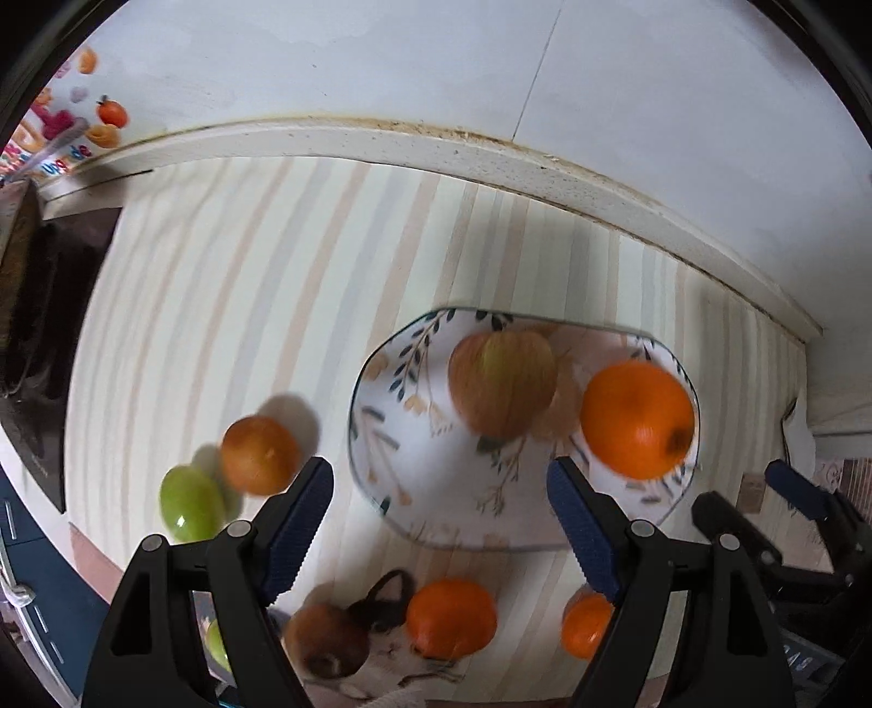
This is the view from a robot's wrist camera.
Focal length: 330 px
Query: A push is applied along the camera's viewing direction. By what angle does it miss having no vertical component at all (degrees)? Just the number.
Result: 79
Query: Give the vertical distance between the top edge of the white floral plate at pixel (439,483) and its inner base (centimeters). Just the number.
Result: 2.1
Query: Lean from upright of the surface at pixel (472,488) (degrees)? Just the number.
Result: 84
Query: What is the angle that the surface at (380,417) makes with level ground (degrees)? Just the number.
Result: 35
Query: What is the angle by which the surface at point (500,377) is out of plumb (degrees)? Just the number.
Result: 71
